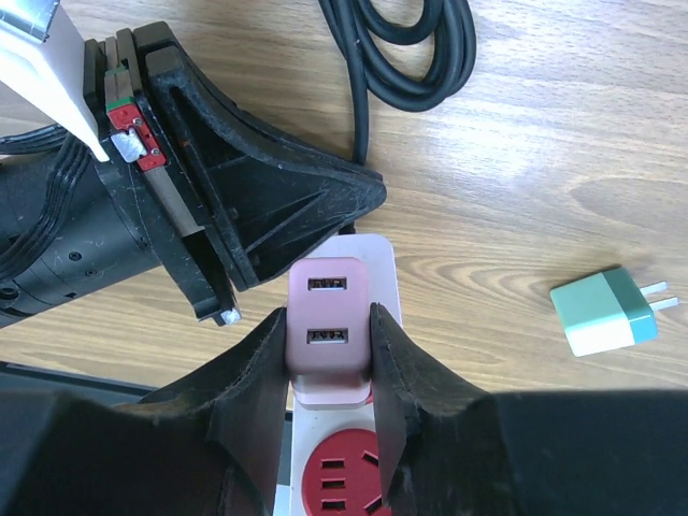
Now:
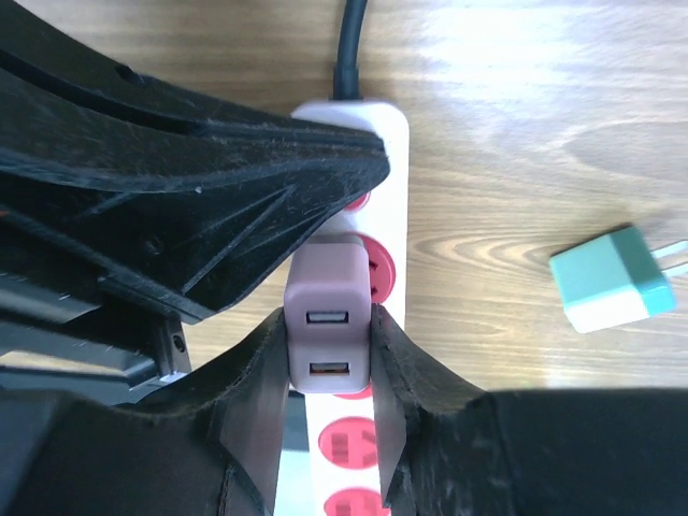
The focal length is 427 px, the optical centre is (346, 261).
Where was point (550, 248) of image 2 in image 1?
[552, 282]
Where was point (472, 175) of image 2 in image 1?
[493, 209]
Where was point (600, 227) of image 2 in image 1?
[594, 266]
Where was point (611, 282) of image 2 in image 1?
[604, 310]
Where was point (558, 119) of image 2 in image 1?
[567, 169]
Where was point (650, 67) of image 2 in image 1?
[640, 135]
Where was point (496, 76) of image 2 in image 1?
[522, 129]
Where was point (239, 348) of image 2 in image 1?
on the gripper
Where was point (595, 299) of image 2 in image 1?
[591, 324]
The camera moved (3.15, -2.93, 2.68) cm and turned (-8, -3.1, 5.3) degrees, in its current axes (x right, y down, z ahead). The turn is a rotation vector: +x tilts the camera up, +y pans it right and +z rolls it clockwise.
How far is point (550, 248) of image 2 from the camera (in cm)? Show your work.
Match in image 1: (552, 282)
Lens distortion: small
Corrected for the turn = (552, 282) rotated by (8, 3.1, -5.3) degrees = (581, 201)
Shift in y = 201 - 248 = -47 px
Pixels from centre = 201 - 261 = -60 px
Depth = (focal length × move down - pixels from centre × move ahead) / shift = (427 × (-2.93) - (-60) × 2.68) / (-47) = (-1251.11 - (-160.8)) / (-47) = -1090.31 / (-47) = 23.2 cm
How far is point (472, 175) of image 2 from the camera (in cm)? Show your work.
Match in image 1: (493, 209)
Lens distortion: small
Corrected for the turn = (493, 209) rotated by (8, 3.1, -5.3) degrees = (516, 130)
Shift in y = 130 - 175 = -45 px
Pixels from centre = 130 - 261 = -131 px
Depth = (focal length × move down - pixels from centre × move ahead) / shift = (427 × (-2.93) - (-131) × 2.68) / (-45) = (-1251.11 - (-351.08)) / (-45) = -900.03 / (-45) = 20.0 cm
